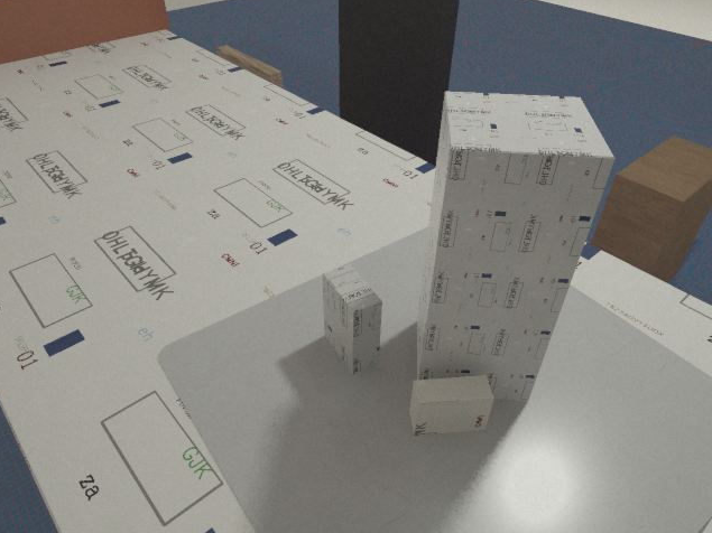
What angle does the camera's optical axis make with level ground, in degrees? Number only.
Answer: 40
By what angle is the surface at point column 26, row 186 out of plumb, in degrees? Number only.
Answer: 90
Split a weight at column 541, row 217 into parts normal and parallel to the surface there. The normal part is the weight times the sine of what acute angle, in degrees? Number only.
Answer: 0
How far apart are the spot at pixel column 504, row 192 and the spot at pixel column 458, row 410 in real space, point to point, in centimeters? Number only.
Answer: 18.9
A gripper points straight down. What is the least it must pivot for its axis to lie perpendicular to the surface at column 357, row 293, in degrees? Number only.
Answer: 0
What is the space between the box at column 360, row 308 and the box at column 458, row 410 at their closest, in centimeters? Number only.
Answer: 6.1
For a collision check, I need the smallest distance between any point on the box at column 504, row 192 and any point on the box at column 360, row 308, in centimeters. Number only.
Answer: 3.7
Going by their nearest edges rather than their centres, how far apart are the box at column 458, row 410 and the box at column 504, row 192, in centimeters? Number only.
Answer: 1.0
